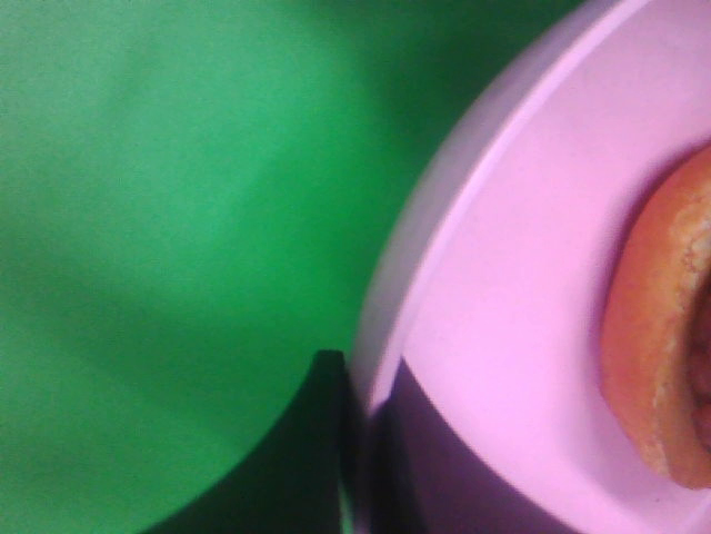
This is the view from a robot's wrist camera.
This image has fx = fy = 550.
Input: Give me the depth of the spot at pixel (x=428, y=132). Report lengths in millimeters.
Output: 223 millimeters
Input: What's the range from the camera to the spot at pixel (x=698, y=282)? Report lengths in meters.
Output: 0.137 meters
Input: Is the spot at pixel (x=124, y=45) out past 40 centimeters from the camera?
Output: No
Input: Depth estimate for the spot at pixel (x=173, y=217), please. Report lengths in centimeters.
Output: 19.1 centimeters
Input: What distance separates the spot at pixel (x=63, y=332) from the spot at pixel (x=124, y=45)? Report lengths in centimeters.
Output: 9.5 centimeters
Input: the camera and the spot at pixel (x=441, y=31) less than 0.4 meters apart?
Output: Yes
